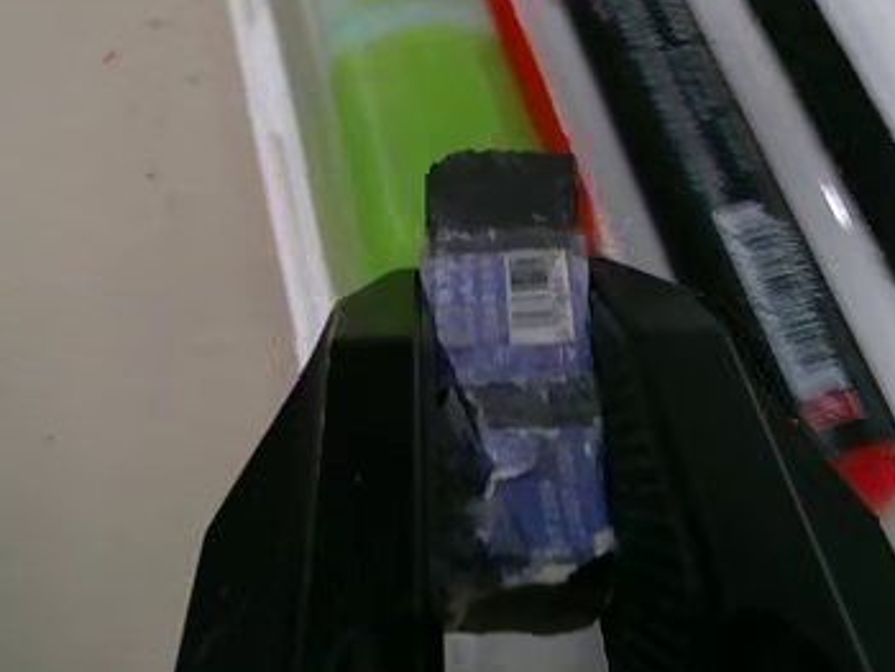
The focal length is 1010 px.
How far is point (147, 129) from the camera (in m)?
0.16
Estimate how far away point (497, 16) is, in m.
0.15
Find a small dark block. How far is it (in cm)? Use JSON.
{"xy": [512, 369], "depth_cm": 7.9}
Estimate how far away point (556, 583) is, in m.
0.07
